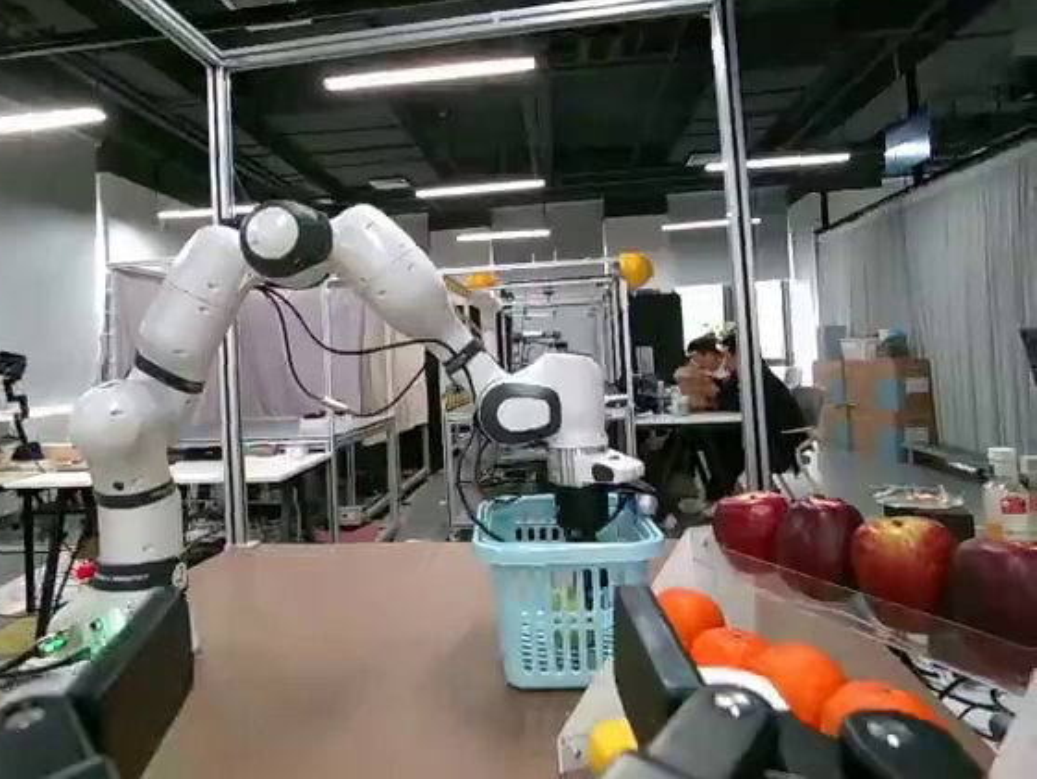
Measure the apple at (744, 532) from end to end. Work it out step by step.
Real span ≈ 7.1 cm
Opposite edges: (736, 566), (755, 493)
Span in the image = √((755 - 736)² + (566 - 493)²) = 75 px
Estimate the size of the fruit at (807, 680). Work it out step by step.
Real span ≈ 5.8 cm
Opposite edges: (773, 646), (827, 700)
Span in the image = √((827 - 773)² + (700 - 646)²) = 76 px
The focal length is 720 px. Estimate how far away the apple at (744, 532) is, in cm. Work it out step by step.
Depth = focal length × real span / span in the image = 720 × 7.1 / 75 = 68.2 cm
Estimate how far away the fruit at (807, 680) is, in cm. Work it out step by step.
Depth = focal length × real span / span in the image = 720 × 5.8 / 76 = 54.9 cm
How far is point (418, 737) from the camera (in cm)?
75.1
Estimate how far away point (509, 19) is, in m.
1.575
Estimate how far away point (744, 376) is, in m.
1.460
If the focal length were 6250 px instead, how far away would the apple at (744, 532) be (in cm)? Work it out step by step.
Depth = focal length × real span / span in the image = 6250 × 7.1 / 75 = 591.7 cm
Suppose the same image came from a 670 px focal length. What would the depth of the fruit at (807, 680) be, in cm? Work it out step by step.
Depth = focal length × real span / span in the image = 670 × 5.8 / 76 = 51.1 cm
